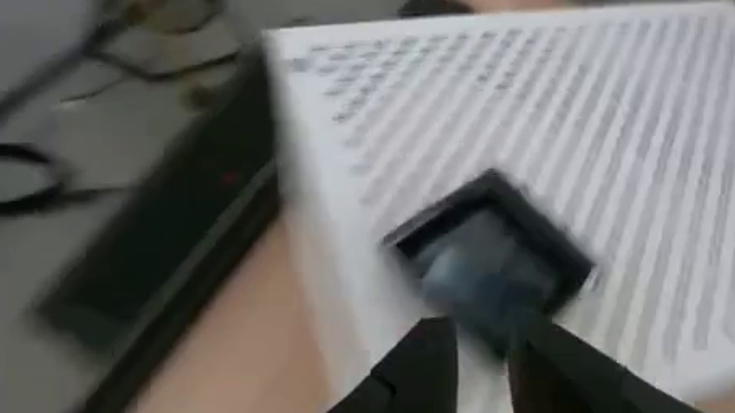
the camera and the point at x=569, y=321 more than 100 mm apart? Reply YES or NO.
YES
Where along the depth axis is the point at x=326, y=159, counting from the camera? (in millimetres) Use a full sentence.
The point at x=326, y=159 is at a depth of 229 mm.
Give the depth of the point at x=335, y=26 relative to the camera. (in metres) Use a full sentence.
The distance between the lens and the point at x=335, y=26 is 0.281 m.
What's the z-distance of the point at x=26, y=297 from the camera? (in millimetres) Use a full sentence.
Looking through the camera, the point at x=26, y=297 is about 1241 mm away.
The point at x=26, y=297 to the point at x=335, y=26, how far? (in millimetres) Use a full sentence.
The point at x=26, y=297 and the point at x=335, y=26 sit about 1246 mm from each other.
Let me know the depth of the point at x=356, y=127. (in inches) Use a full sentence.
The distance from the camera to the point at x=356, y=127 is 9.5 in.
